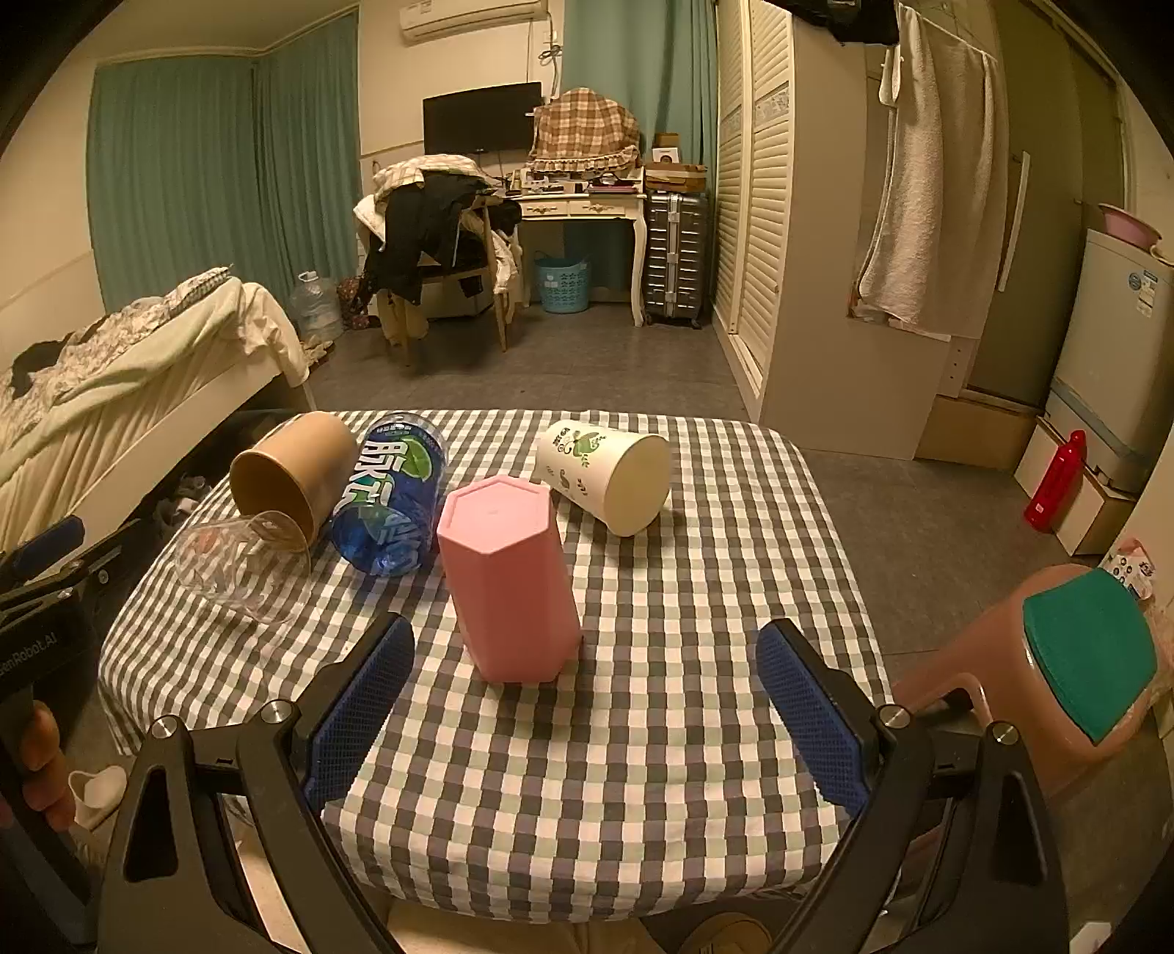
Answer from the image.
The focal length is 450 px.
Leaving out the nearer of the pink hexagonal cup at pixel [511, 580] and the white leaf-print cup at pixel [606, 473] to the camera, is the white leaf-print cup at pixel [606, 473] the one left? yes
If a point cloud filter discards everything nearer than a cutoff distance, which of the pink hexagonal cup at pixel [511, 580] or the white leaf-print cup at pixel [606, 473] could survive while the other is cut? the white leaf-print cup
